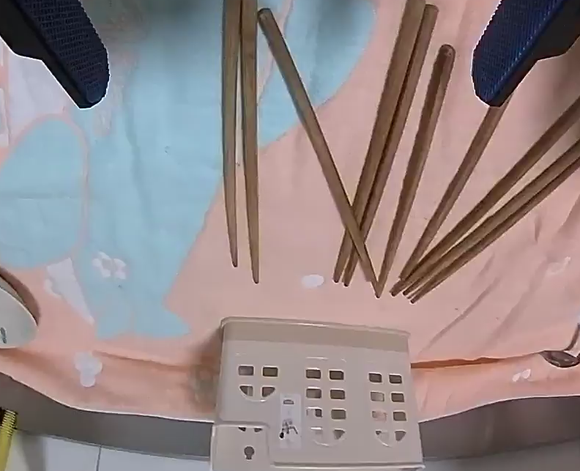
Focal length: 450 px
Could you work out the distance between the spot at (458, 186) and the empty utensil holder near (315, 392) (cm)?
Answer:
22.4 centimeters
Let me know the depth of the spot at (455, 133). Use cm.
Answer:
24.7 centimeters
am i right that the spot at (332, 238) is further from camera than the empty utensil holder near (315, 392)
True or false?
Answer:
false
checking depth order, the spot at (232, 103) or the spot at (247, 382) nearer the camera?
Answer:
the spot at (232, 103)
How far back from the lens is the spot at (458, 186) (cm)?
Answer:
27.7 centimeters
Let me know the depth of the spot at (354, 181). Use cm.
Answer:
28.1 centimeters
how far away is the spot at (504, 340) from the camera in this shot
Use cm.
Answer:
46.4 centimeters
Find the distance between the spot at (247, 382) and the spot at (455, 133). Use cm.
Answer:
27.3 centimeters
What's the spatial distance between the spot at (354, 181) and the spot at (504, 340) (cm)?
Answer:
31.4 centimeters
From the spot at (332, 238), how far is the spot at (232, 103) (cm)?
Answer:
13.4 centimeters
